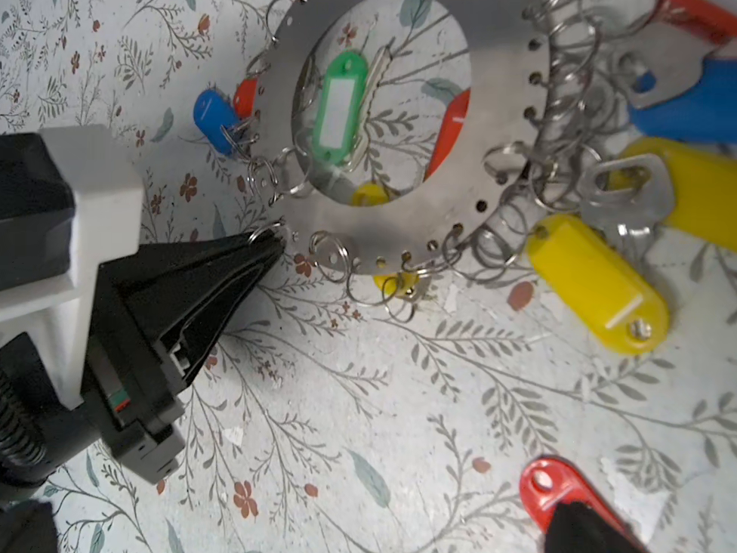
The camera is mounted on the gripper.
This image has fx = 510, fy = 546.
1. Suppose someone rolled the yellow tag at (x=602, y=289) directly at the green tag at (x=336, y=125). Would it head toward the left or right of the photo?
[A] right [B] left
[B]
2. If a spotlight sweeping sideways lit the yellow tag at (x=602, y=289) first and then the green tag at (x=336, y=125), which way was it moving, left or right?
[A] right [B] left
[B]
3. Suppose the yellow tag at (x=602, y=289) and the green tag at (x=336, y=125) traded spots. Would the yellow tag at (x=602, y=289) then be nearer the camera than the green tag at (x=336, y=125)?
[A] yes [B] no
[B]
